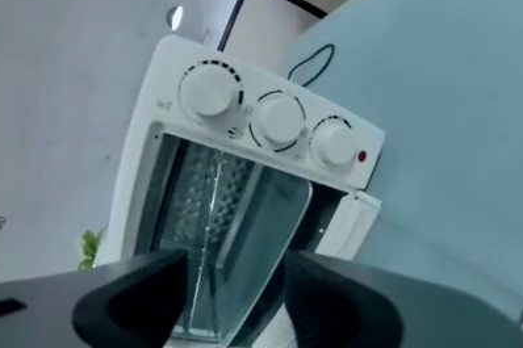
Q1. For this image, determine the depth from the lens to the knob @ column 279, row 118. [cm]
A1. It's roughly 15.8 cm from the lens.

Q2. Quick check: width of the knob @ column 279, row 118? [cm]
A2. Close to 4.3 cm.

